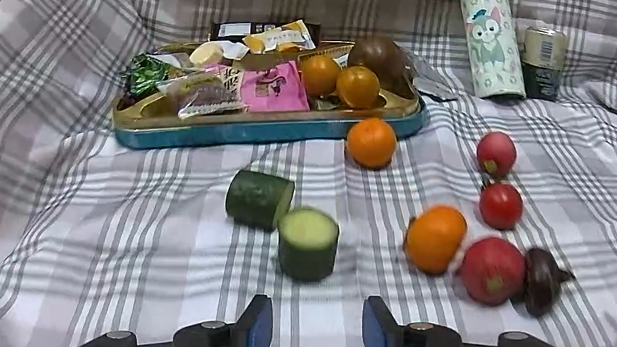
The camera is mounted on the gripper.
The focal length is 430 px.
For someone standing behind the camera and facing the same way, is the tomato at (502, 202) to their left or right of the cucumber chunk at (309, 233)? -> right
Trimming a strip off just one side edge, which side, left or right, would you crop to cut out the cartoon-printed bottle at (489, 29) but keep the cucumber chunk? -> right
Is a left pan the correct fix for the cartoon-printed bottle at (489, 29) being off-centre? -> no
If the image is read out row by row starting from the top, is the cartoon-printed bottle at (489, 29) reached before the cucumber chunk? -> yes
